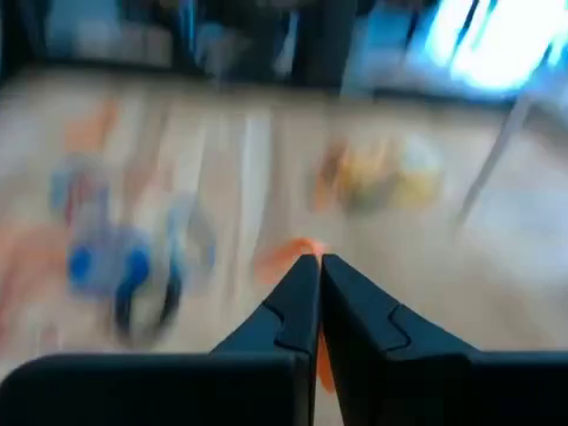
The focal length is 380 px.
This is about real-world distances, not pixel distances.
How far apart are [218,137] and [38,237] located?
0.21 meters

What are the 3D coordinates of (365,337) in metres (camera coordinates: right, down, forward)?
(0.014, 0.022, 0.068)

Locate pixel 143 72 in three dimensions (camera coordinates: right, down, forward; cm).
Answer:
(-18.5, -18.6, 50.9)

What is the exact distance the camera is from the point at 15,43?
1.454ft

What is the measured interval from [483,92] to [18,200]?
610 millimetres

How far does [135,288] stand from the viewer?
0.894ft

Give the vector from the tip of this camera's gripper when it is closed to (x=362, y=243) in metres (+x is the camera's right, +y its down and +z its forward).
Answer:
(0.057, 0.008, 0.226)

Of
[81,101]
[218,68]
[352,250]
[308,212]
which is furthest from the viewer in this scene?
[218,68]

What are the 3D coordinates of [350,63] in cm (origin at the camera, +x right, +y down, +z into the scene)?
(9.4, -20.9, 53.5)

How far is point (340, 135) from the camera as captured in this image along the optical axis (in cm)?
46.9

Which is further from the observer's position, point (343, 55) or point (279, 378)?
point (343, 55)

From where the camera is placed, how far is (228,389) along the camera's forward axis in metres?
0.03

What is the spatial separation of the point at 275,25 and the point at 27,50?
0.969 feet

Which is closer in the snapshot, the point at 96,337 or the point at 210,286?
the point at 96,337

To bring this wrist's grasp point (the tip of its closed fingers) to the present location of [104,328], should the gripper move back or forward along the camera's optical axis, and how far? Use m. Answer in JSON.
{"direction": "forward", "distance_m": 0.139}

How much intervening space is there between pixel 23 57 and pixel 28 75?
2.2 centimetres

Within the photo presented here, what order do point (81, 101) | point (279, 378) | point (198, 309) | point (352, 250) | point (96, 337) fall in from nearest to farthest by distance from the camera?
point (279, 378) → point (96, 337) → point (198, 309) → point (352, 250) → point (81, 101)

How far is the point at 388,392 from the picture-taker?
2.30 inches

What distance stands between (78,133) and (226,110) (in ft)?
0.55

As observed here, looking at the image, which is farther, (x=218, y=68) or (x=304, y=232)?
(x=218, y=68)

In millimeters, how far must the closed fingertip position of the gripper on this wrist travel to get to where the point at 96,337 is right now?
196

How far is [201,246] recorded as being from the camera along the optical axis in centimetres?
31.0

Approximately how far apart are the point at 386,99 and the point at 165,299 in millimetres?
418

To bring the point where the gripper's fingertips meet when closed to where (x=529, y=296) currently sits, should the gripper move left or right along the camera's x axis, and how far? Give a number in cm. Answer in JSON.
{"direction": "right", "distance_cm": 18.9}

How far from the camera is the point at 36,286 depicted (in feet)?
0.87

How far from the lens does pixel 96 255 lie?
29.1 cm

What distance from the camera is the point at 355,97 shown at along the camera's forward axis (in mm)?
526
